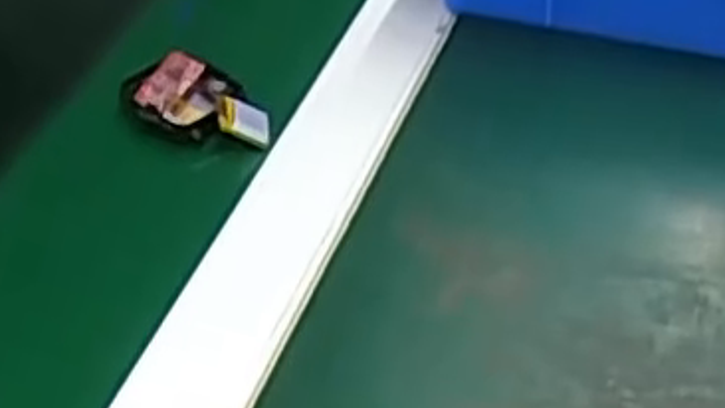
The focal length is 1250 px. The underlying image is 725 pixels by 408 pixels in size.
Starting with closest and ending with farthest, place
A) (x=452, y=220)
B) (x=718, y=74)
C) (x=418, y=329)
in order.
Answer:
1. (x=418, y=329)
2. (x=452, y=220)
3. (x=718, y=74)

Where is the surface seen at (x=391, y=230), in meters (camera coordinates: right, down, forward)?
(0.010, 0.009, 0.438)

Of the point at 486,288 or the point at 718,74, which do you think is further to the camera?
the point at 718,74

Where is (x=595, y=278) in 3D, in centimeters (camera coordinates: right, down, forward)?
(7.9, 2.5, 42.1)

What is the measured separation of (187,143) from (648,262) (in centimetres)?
18.1

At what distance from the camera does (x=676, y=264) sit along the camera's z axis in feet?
1.38

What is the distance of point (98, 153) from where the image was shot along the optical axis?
48.8 cm

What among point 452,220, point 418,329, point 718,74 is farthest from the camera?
point 718,74

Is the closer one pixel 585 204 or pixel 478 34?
pixel 585 204

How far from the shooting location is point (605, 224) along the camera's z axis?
444 mm

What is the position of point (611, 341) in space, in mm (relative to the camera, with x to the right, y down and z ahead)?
(80, 44, 397)

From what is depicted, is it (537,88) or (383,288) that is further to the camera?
(537,88)

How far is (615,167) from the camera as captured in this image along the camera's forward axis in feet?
1.56

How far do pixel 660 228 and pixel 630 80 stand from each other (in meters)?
0.09

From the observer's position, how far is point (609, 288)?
1.368ft

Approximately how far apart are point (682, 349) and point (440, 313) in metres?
0.08

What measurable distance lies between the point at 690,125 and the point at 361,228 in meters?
0.15

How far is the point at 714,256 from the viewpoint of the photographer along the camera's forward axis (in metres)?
0.42

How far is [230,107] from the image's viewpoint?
0.48m

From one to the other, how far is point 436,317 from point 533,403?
4.6 cm

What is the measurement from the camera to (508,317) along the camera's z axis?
0.41 metres

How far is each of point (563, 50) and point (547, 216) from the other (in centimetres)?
10.0

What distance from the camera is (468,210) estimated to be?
0.45m
